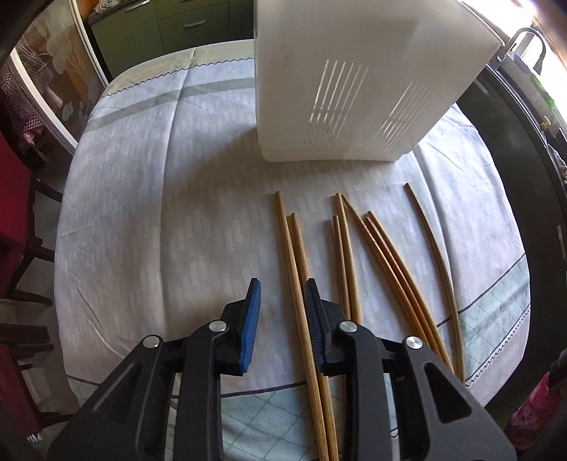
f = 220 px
Let me check the distance from the surface at (275, 414) to the surface at (167, 323). I need it in centimetres.
I get 9.9 cm.
How far does the camera sit from the surface at (167, 323)? I need it in centimetres.
About 12.6 cm.
depth of the surface at (135, 144)
I need it in centimetres.
The depth is 16.6 cm.
Which is nearer to the camera, would you say: the surface at (285, 414) or the surface at (464, 210)?
The surface at (285, 414), it seems.
Less than 20 cm between the lens and the surface at (275, 414)? Answer yes or no.
yes
